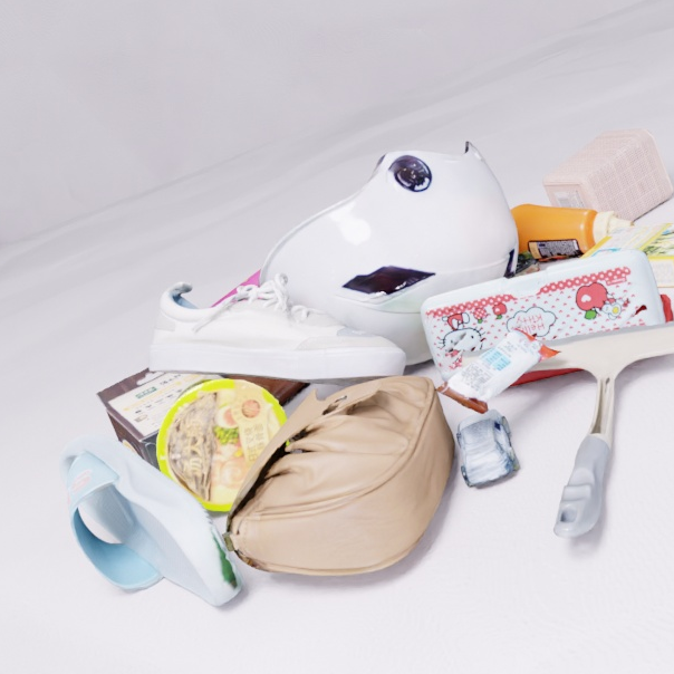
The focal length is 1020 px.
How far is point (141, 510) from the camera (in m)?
0.750
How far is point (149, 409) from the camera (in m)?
0.998
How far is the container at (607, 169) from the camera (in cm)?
117.3
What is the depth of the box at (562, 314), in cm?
87.0
